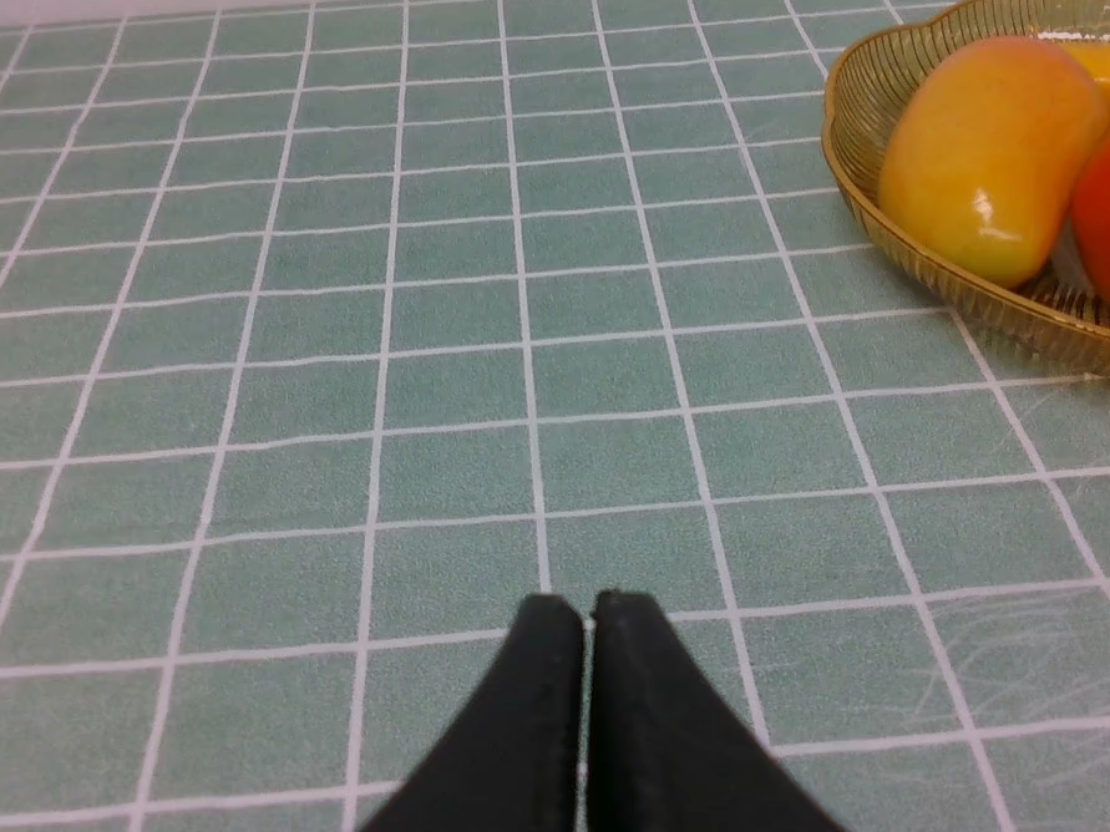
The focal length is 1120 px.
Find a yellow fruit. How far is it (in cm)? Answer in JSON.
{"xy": [998, 132], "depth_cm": 34.6}
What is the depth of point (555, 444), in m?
0.327
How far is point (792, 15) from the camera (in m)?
0.522
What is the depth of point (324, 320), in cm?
37.3
